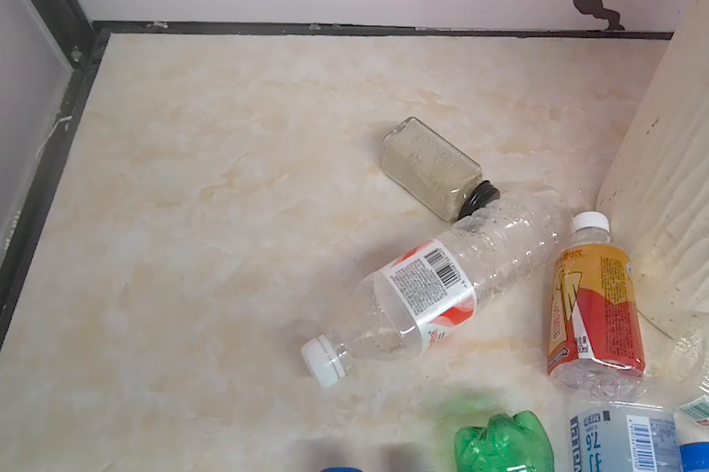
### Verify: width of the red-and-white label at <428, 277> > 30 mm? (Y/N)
Y.

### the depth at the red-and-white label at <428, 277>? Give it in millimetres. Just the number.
323

